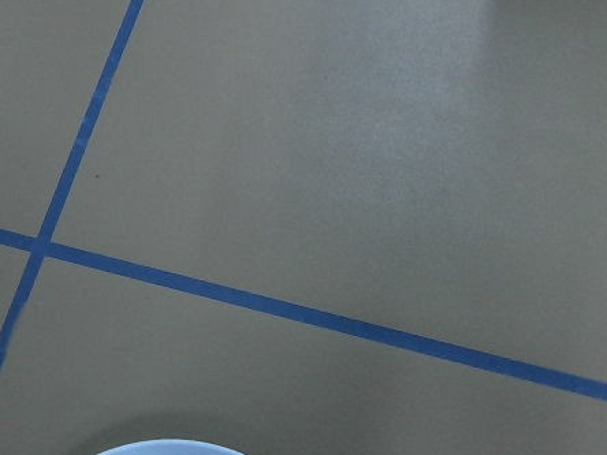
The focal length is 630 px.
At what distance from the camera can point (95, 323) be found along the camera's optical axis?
0.407 metres

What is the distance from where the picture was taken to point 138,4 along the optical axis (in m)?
0.468

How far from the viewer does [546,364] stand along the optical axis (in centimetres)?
39.6

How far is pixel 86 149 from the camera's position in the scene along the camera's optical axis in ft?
1.440

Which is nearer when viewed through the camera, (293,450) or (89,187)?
(293,450)

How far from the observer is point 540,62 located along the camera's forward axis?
0.447 meters

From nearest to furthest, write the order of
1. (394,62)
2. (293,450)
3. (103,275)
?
(293,450) → (103,275) → (394,62)

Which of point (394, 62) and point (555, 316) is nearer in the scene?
point (555, 316)

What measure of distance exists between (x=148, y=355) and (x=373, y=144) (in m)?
0.205

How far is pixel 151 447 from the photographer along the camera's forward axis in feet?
1.188

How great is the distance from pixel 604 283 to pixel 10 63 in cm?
44.0

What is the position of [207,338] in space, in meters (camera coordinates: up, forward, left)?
(-0.070, 0.404, 0.061)

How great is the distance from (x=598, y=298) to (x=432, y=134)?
0.145 meters

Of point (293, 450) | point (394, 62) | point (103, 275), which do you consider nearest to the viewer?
point (293, 450)

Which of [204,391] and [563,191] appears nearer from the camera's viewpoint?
[204,391]

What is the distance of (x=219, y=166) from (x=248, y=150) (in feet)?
0.074

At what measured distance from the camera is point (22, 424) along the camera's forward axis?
0.392 meters

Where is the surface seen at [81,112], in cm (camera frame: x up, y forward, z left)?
(8.3, 44.6, 16.1)

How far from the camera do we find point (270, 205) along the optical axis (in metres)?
0.425

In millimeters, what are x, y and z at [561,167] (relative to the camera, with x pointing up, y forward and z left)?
(40, 427, -170)

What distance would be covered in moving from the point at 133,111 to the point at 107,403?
0.200 meters

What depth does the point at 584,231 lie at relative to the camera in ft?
1.364

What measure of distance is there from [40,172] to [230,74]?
0.500 ft
